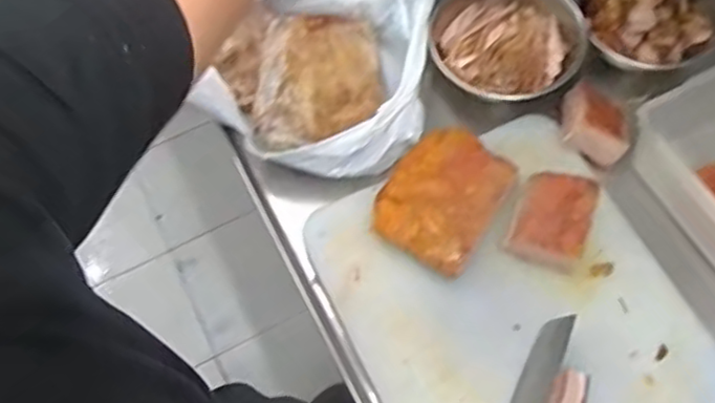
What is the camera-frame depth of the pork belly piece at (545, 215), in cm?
77.9
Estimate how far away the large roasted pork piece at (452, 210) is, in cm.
80.6
